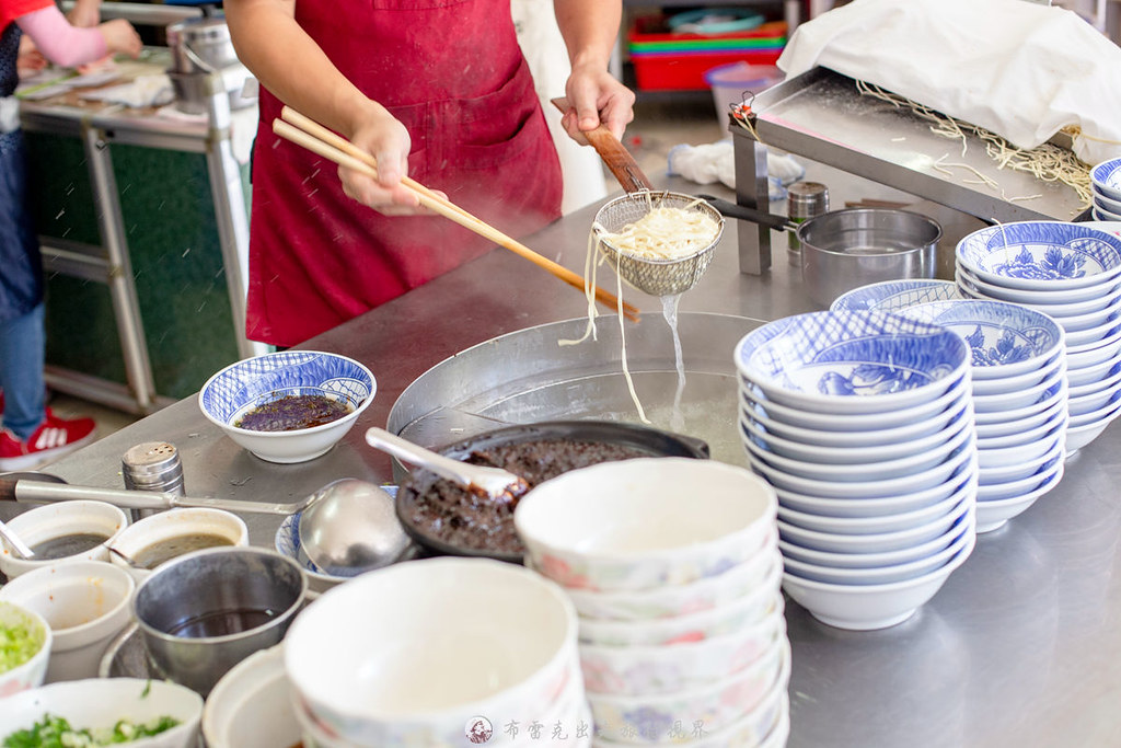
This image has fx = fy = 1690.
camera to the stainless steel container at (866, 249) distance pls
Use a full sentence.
The camera sees the stainless steel container at (866, 249) at a depth of 6.0 ft.
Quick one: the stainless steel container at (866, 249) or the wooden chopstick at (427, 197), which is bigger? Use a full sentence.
Out of the stainless steel container at (866, 249) and the wooden chopstick at (427, 197), the one that is bigger in person is the wooden chopstick.
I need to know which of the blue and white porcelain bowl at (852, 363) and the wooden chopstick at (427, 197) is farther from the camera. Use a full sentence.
Of the blue and white porcelain bowl at (852, 363) and the wooden chopstick at (427, 197), the one farther from the camera is the wooden chopstick.
